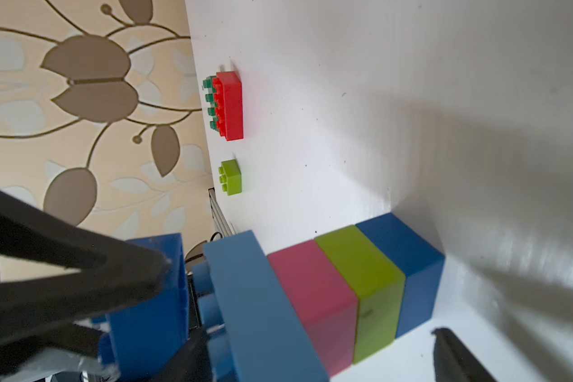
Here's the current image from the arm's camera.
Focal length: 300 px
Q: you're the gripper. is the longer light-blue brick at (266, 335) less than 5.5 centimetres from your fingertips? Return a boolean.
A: true
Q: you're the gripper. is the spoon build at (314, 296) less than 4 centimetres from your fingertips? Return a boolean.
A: true
